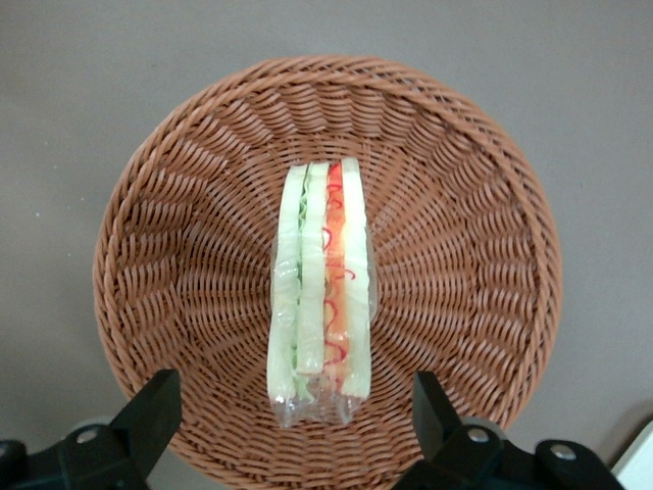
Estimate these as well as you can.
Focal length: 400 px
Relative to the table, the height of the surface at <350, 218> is 0.07 m.
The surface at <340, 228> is 0.08 m above the table.
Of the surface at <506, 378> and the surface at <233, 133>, the surface at <506, 378> is higher.
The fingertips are 0.14 m off the table.
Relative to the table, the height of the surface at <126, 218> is 0.05 m.
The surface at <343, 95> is 0.04 m above the table.
